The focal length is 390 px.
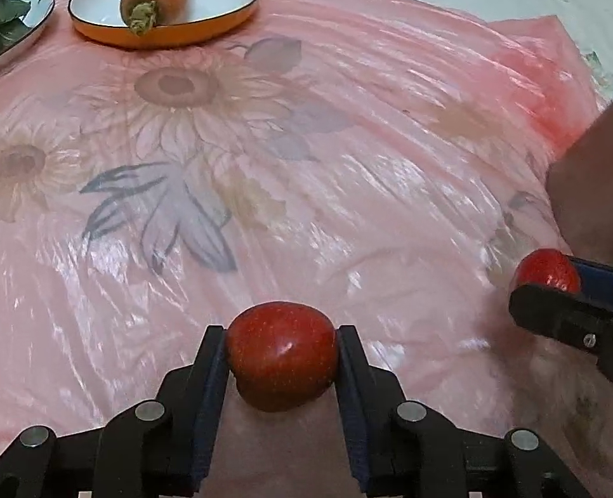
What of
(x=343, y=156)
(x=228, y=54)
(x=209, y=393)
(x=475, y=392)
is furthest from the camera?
(x=228, y=54)

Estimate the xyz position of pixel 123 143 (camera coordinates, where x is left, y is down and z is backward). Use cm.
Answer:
(9.3, -5.4, -17.9)

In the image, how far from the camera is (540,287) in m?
0.127

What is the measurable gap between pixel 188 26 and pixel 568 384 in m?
0.325

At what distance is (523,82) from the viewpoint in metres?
0.287

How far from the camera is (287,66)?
0.805ft

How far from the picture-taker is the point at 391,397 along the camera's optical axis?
8.6 centimetres

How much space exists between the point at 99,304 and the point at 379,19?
322 mm

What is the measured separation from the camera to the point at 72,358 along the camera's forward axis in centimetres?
12.2

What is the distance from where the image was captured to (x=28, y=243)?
138 mm

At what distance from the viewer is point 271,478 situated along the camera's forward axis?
11.8 centimetres

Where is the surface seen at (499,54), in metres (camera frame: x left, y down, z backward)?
(-0.182, -0.176, -0.296)

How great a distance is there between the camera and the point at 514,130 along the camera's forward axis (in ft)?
0.882

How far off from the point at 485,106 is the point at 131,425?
305 millimetres

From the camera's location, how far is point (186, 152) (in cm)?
18.4

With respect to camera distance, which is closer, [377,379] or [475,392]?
[377,379]

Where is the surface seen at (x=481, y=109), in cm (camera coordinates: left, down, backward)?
(-13.6, -10.5, -26.5)

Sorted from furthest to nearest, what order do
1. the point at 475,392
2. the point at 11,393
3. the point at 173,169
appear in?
1. the point at 173,169
2. the point at 475,392
3. the point at 11,393

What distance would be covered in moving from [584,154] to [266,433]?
27.6cm

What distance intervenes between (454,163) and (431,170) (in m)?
0.021

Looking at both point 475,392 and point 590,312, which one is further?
point 475,392

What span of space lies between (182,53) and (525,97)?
28.6 cm
